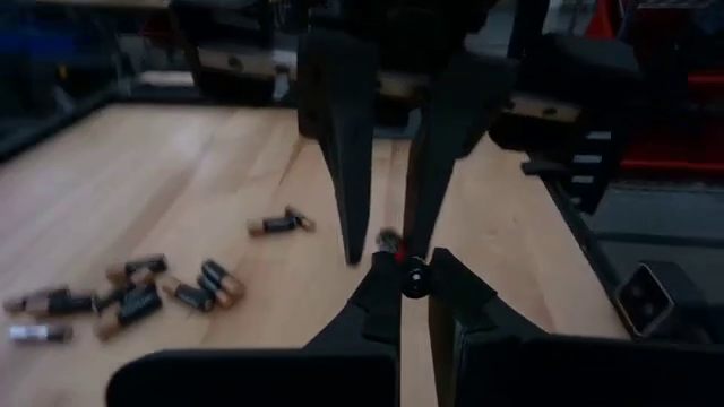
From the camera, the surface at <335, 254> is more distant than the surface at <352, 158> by 23 centimetres.
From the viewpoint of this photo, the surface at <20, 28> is 257 centimetres away.
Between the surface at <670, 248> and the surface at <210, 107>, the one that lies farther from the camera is the surface at <670, 248>.
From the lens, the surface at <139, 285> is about 31 centimetres away.
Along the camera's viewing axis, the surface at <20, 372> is 26 centimetres out.
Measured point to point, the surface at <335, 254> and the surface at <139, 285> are 17 centimetres apart.
